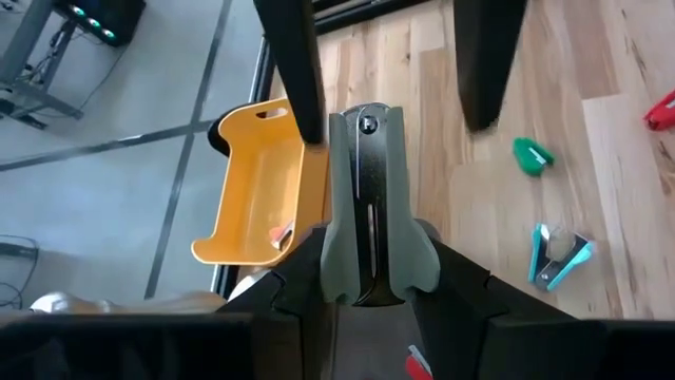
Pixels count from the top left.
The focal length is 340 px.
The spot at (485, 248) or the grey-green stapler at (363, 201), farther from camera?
the spot at (485, 248)
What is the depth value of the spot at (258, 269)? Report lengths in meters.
~0.419m
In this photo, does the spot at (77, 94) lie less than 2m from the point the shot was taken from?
no
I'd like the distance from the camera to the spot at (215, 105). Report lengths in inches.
~80.1in
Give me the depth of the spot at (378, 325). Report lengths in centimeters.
~35.3cm
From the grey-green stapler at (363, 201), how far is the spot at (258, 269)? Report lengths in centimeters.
~35.6cm
